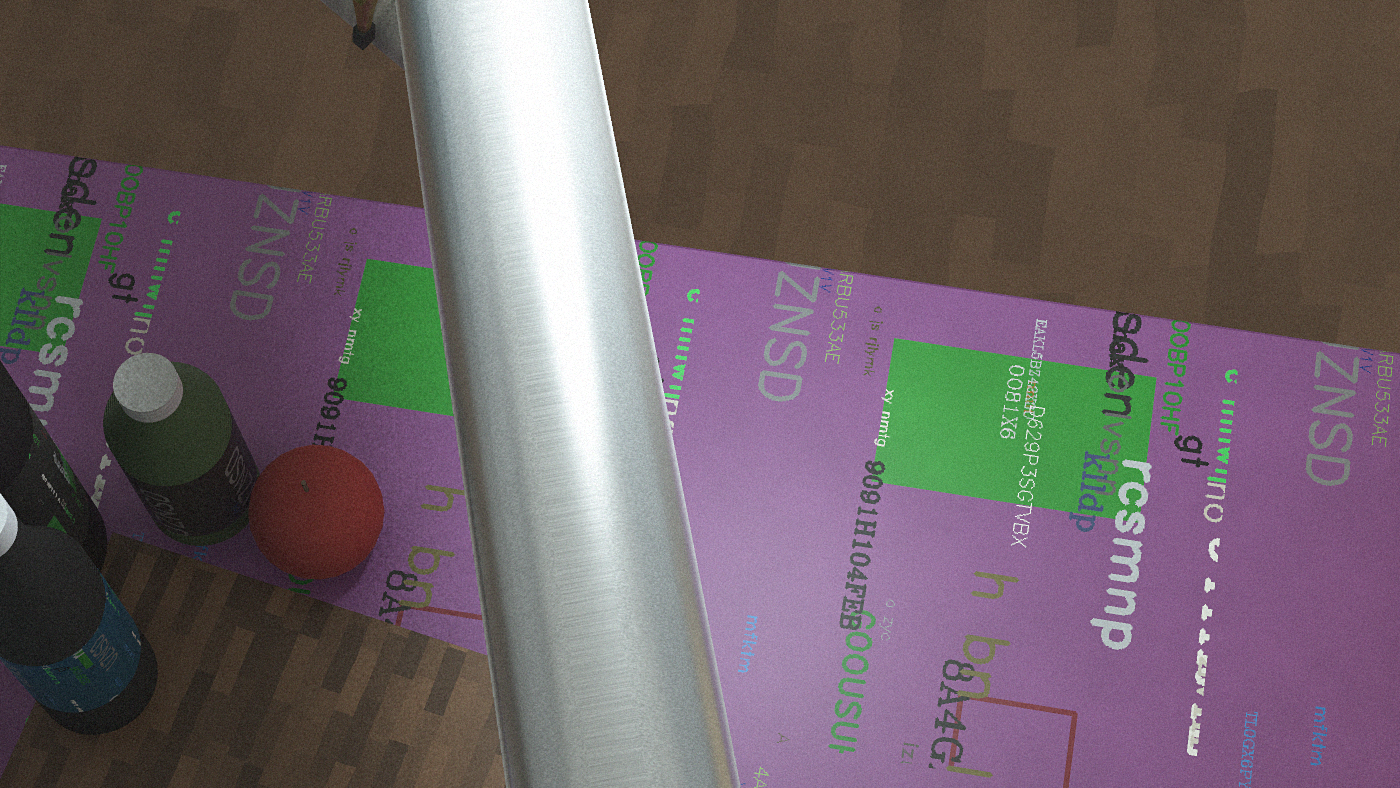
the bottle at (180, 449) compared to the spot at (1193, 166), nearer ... bottle at (180, 449)
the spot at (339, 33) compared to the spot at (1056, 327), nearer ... spot at (1056, 327)
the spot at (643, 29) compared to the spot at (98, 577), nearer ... spot at (98, 577)
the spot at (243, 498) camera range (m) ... 1.3
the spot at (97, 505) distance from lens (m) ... 1.4
